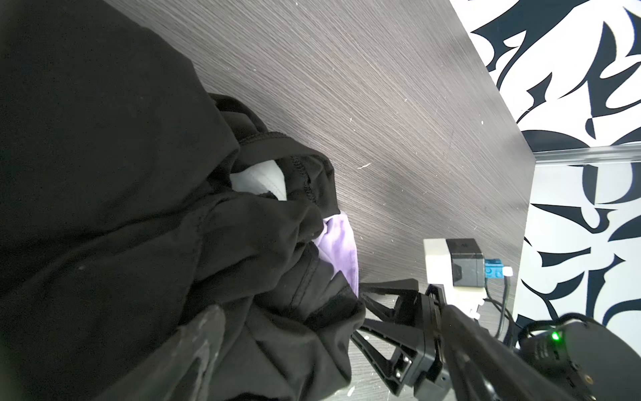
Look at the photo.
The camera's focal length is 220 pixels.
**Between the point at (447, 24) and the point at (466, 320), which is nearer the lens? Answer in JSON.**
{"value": "point at (466, 320)"}

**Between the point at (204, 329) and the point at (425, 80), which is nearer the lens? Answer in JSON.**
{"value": "point at (204, 329)"}

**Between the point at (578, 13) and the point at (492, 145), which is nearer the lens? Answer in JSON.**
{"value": "point at (578, 13)"}

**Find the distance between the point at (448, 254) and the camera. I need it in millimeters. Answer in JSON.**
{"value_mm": 186}

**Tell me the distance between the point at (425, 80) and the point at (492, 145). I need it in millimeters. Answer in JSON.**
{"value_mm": 286}

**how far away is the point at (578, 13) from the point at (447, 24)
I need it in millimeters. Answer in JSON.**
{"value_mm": 225}

